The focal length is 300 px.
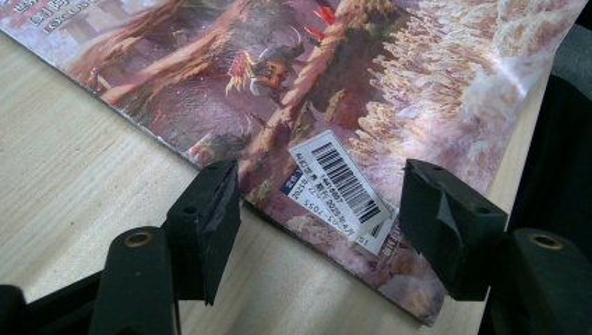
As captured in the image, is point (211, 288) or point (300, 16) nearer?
point (211, 288)

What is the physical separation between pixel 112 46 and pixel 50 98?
1.28 inches

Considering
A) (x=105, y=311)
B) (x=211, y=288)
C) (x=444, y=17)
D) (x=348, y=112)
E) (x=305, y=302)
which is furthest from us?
(x=444, y=17)

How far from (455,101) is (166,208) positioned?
0.426ft

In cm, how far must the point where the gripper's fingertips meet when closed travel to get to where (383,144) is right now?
3.3

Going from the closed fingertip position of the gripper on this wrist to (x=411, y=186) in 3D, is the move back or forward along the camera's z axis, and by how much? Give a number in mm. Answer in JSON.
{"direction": "back", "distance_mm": 24}

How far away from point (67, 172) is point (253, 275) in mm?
78

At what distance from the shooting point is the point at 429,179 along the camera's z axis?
0.083 m

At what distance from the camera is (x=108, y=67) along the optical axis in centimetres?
12.6

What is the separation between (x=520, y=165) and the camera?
0.429 ft

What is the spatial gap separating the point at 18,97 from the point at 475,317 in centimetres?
19.1

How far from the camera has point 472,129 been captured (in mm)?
132

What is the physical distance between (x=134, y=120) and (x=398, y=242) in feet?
0.363

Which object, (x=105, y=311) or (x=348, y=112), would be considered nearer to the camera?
(x=105, y=311)

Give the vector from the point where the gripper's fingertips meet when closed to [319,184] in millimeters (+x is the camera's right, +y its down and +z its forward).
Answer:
(-1, -1, 2)

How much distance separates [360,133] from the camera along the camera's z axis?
125mm

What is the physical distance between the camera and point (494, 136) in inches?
5.25

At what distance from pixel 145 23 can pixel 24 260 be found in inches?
4.12

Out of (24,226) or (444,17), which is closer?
(24,226)

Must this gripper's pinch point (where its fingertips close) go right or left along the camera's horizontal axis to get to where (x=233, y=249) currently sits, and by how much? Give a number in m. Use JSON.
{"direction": "left", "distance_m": 0.031}

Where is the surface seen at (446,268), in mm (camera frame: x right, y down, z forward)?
(36, 25, 73)

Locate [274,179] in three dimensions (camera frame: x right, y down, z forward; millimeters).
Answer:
(-8, 4, 114)

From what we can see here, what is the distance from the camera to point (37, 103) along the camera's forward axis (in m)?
0.121

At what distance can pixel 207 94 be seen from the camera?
126 mm

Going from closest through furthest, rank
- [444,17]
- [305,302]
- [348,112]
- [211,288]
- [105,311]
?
[105,311] → [211,288] → [305,302] → [348,112] → [444,17]

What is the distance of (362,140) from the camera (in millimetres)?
124

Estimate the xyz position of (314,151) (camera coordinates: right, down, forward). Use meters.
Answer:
(0.007, -0.006, 0.120)
